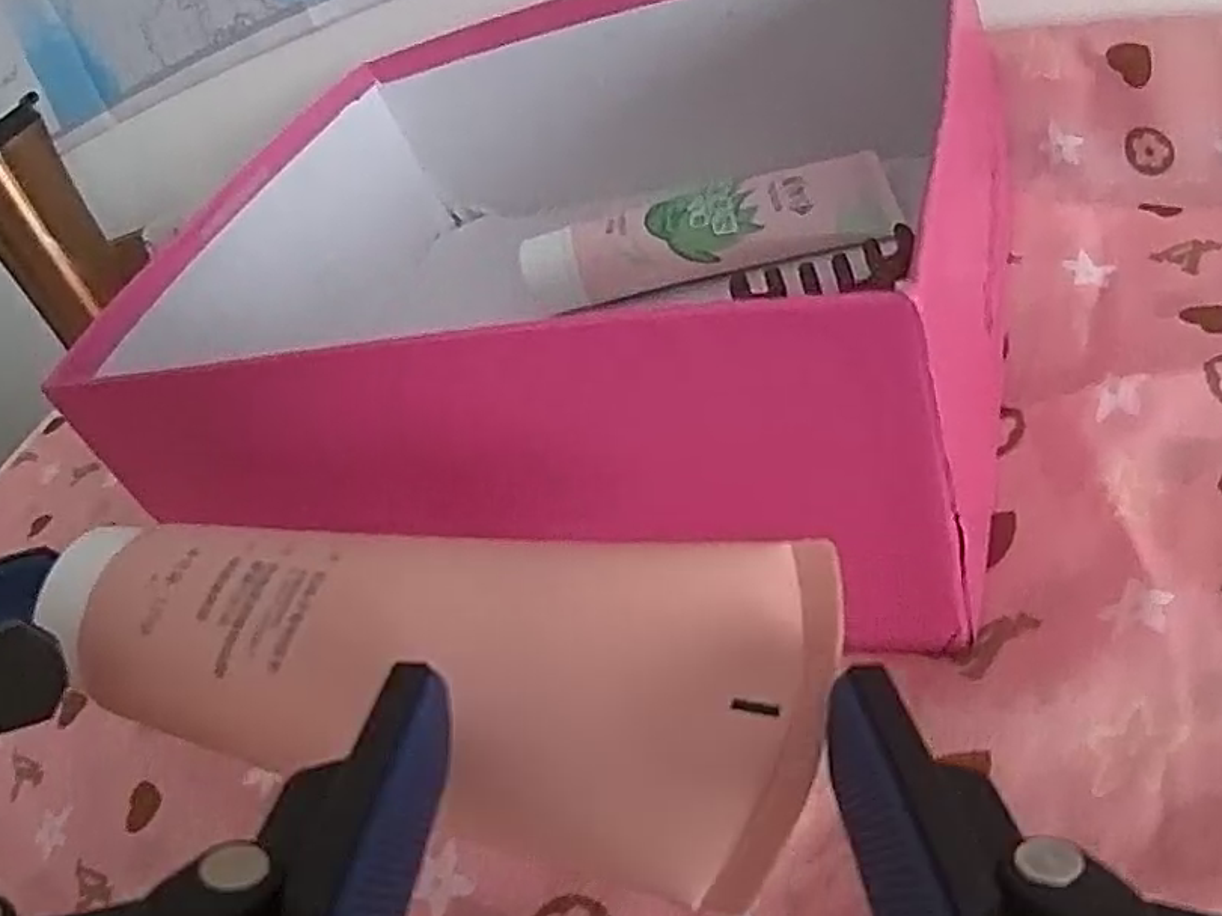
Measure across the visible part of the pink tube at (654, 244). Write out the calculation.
Physical size ≈ 14.8 cm
Edge pixels: (523, 276), (891, 189)
Size in the image = √((891 - 523)² + (276 - 189)²) = 378 px
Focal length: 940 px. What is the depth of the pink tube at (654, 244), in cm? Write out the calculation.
Distance from the camera = focal length × physical size / size in the image = 940 × 14.8 / 378 = 36.8 cm
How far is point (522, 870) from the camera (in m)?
0.208
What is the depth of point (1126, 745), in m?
0.175
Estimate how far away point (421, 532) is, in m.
0.250
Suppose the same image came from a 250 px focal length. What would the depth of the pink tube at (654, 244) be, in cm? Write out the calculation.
Distance from the camera = focal length × physical size / size in the image = 250 × 14.8 / 378 = 9.8 cm
